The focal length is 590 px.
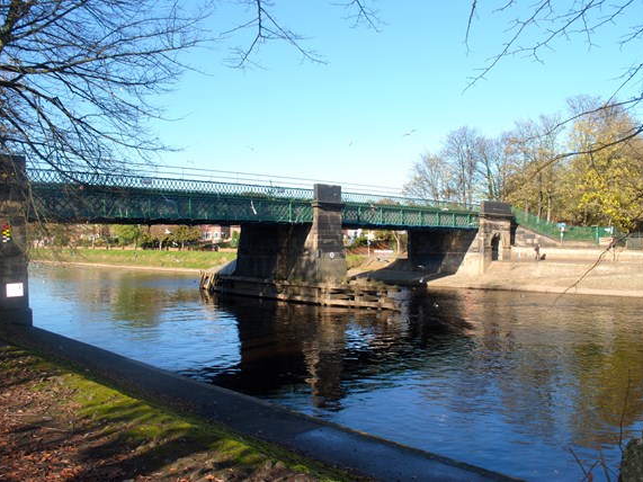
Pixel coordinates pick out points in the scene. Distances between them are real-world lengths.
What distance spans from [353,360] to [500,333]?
8049 millimetres

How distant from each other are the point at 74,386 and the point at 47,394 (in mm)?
559

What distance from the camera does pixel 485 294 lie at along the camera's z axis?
43.1 m

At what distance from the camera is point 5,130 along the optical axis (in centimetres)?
1130

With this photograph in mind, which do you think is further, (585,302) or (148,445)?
(585,302)

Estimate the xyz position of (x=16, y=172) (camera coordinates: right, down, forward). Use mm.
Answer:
(-5500, -1228, 10708)

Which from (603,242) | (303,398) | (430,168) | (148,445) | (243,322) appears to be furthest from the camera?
(430,168)

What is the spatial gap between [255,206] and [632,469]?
3203cm

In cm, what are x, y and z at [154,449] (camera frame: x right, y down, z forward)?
(-179, 224, 638)

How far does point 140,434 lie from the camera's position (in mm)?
6869

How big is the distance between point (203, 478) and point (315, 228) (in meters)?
32.8

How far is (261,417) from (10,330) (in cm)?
985

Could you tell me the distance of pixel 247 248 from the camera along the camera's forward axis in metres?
44.9

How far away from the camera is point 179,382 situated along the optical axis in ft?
42.5

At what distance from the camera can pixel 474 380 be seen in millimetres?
16715

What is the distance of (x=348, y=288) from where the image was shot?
36.7 meters

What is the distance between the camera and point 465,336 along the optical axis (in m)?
24.7

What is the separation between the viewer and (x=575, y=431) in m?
12.1

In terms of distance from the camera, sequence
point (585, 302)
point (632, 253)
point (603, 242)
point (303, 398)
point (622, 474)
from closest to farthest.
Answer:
point (622, 474)
point (303, 398)
point (585, 302)
point (632, 253)
point (603, 242)

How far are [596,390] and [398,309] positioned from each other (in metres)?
18.6

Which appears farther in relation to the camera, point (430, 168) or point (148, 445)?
point (430, 168)

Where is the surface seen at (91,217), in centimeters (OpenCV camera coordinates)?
(-1030, -103, 2663)

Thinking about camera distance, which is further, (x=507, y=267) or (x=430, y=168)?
(x=430, y=168)
